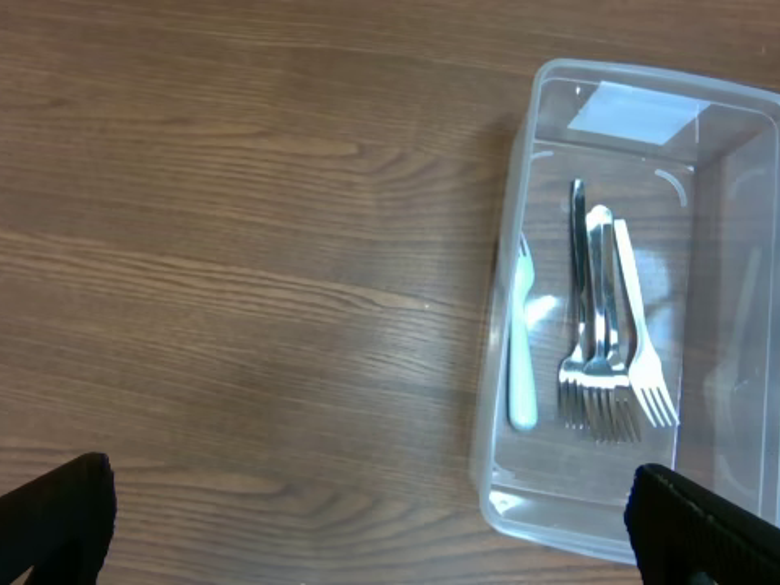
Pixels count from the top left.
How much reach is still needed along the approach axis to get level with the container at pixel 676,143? 37 cm
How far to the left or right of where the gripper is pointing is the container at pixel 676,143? Right by 25 cm
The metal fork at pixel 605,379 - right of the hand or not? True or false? True
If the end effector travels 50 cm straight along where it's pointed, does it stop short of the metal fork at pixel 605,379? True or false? False
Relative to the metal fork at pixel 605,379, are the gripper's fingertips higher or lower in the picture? Lower
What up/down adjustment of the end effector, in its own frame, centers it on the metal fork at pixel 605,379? Down by 17 cm
